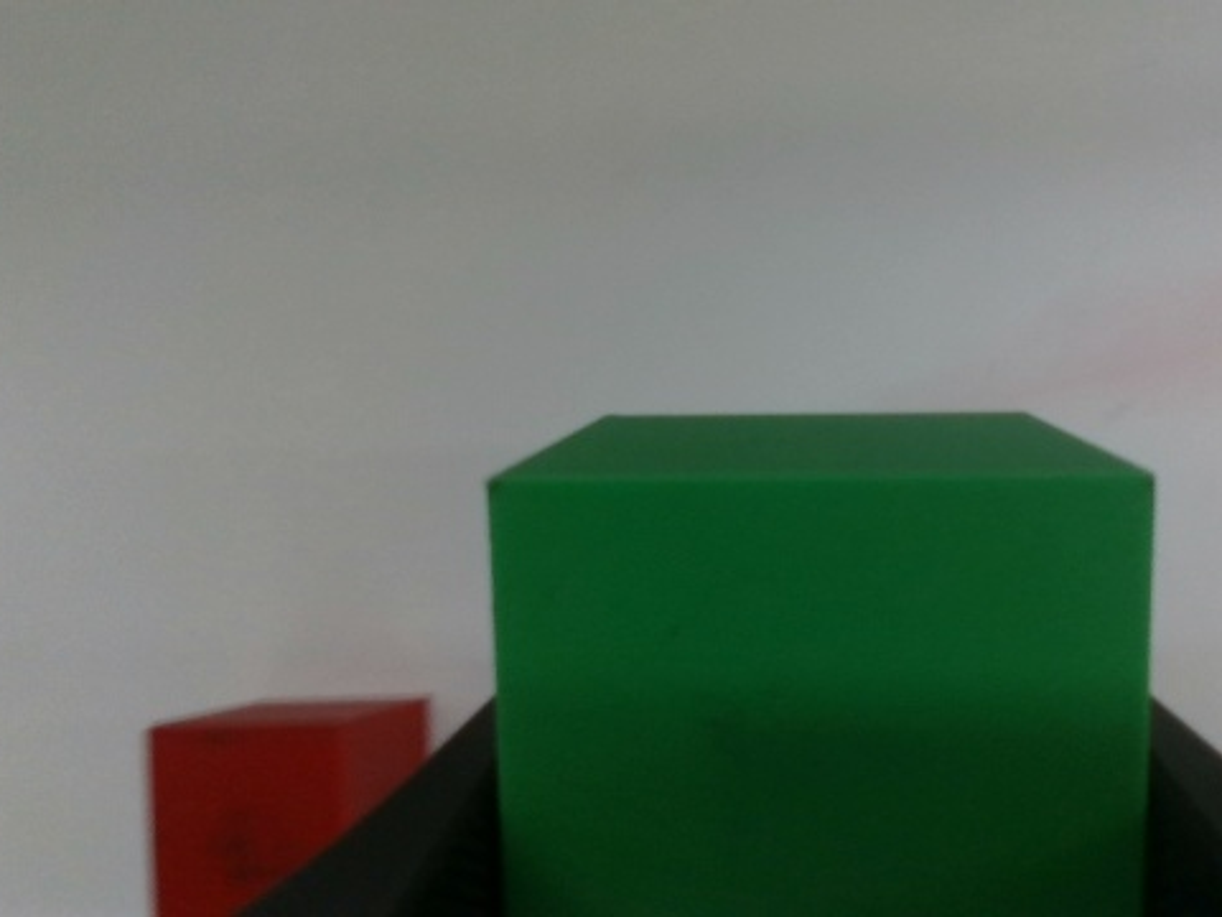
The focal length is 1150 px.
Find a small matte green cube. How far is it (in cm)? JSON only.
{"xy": [823, 599], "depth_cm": 9.3}
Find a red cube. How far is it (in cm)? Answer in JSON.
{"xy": [271, 773], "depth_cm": 27.2}
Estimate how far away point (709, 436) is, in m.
0.15
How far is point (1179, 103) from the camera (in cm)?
31.6
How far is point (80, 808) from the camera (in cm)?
32.8
